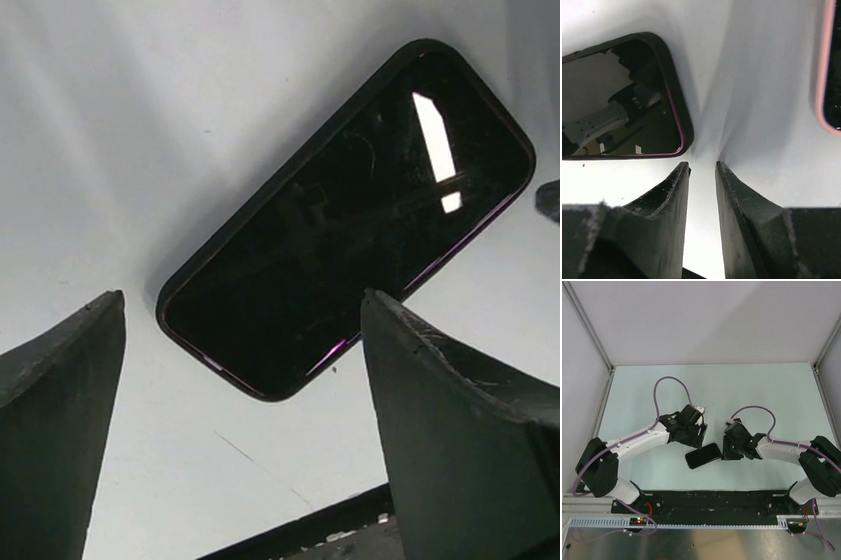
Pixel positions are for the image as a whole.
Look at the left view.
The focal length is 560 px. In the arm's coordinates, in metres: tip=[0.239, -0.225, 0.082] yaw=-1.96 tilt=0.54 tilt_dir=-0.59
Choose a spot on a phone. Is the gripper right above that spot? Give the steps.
Phone: pixel (351, 217)
Going straight down, the gripper lands at: (222, 222)
Gap right in the picture ≈ 0.048 m
Gap up in the picture ≈ 0.000 m
Picture right, in the arm's axes = (cos(yaw), sin(yaw)) = (cos(-1.96), sin(-1.96)) = (-0.379, -0.925)
Picture up, in the arm's axes = (-sin(yaw), cos(yaw)) = (0.925, -0.379)
Move = gap right × picture right + gap up × picture up = 0.048 × (-0.379, -0.925) + 0.000 × (0.925, -0.379) = (-0.018, -0.044) m
Target = tip + move = (0.239, -0.225) + (-0.018, -0.044) = (0.221, -0.269) m
Length of the move = √((-0.018)² + (-0.044)²) = 0.048 m
Lined up (within 0.02 m)? 0.048 ≥ 0.02, so no
